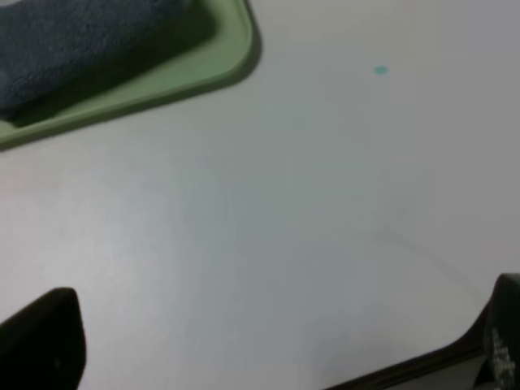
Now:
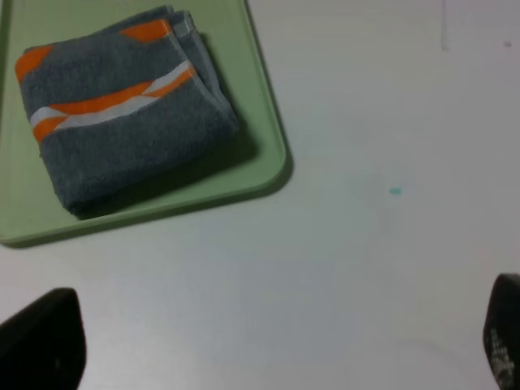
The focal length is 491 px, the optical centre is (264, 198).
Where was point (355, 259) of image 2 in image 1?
[338, 154]
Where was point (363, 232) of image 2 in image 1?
[346, 122]
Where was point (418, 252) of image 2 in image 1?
[406, 141]
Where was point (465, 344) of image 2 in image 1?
[456, 239]
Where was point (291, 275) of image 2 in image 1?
[267, 177]
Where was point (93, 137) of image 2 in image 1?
[11, 23]
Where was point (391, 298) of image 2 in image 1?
[377, 195]
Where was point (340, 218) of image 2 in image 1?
[320, 107]
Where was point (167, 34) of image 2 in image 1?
out of view
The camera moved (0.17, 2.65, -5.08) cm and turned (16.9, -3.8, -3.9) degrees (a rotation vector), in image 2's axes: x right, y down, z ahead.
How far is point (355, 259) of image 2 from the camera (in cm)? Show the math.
Same point in image 1: (338, 154)
Lens distortion: small
Without the rotation = (338, 154) rotated by (-16.9, 3.8, 3.9) degrees = (372, 307)
Parallax in y = 307 - 259 = 48 px
Pixels from centre = 307 - 198 = 109 px
Depth = (focal length * move down - pixels from centre * move ahead) / parallax = (491 * 2.65 - 109 * (-5.08)) / 48 = (1301.15 - (-553.72)) / 48 = 1854.87 / 48 = 38.6 cm
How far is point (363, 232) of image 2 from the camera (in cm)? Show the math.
Same point in image 1: (346, 122)
Lens distortion: small
Without the rotation = (346, 122) rotated by (-16.9, 3.8, 3.9) degrees = (380, 275)
Parallax in y = 275 - 232 = 43 px
Pixels from centre = 275 - 198 = 77 px
Depth = (focal length * move down - pixels from centre * move ahead) / parallax = (491 * 2.65 - 77 * (-5.08)) / 43 = (1301.15 - (-391.16)) / 43 = 1692.31 / 43 = 39.4 cm
